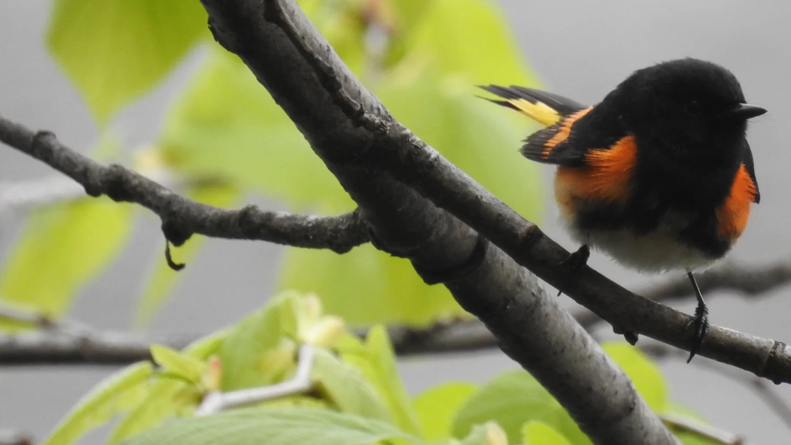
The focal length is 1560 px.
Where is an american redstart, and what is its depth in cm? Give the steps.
Position in the image: (649, 166)
Edges: (482, 86), (745, 227)
Size in pixels = √((745 − 482)² + (227 − 86)²) = 298 px
True size ≈ 8.1 cm
Depth = focal length × true size ÷ size in pixels = 1560 × 8.1 ÷ 298 = 42.4 cm
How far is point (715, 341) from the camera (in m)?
0.301
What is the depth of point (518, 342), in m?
0.302
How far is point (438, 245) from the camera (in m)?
0.292
